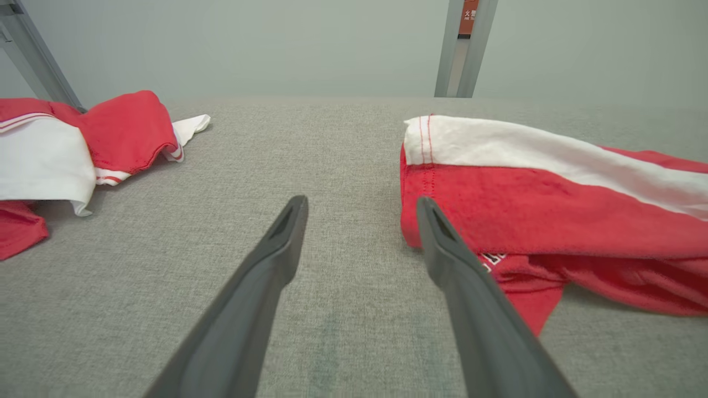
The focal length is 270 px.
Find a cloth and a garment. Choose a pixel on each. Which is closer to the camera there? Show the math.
Cloth: pixel (69, 151), depth ≈ 21.1 cm
Garment: pixel (588, 211), depth ≈ 13.6 cm
Comparison: 13.6 < 21.1
Answer: garment
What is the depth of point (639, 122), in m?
0.315
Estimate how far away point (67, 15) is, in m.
0.561
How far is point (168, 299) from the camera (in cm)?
15.6
